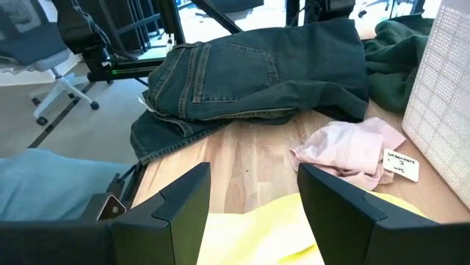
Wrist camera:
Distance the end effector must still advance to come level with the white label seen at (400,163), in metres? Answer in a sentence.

Along the gripper's pointing direction, the white label seen at (400,163) lies ahead of the fingertips by 0.199 m.

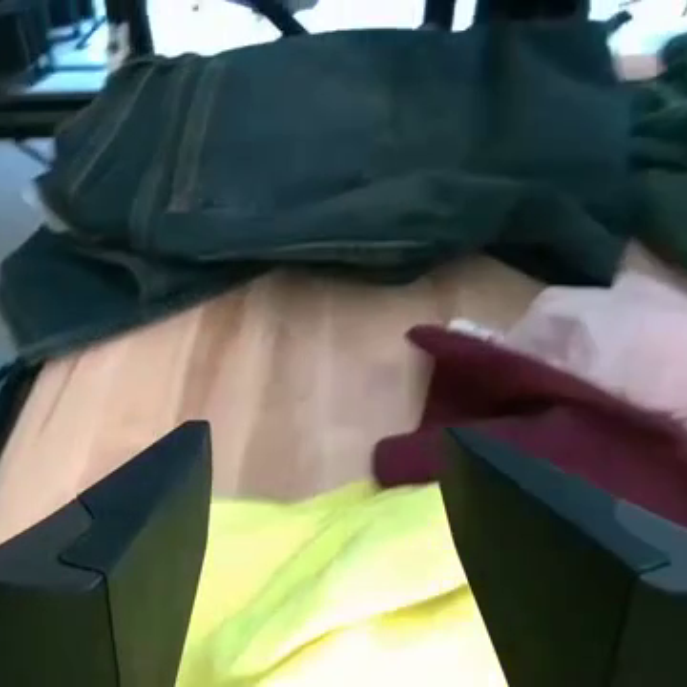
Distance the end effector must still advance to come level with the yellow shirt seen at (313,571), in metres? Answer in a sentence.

Along the gripper's pointing direction, the yellow shirt seen at (313,571) lies ahead of the fingertips by 0.102 m.

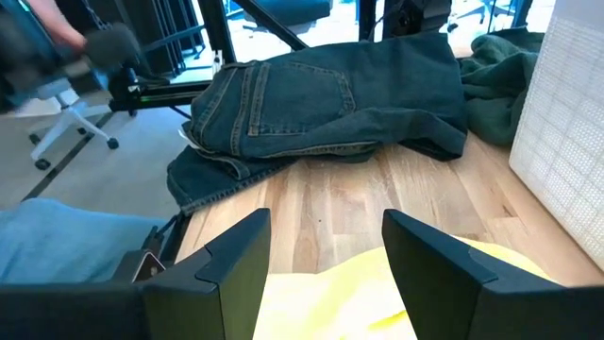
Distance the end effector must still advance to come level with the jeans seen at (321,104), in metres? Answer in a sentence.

Along the gripper's pointing direction, the jeans seen at (321,104) lies ahead of the fingertips by 0.387 m.

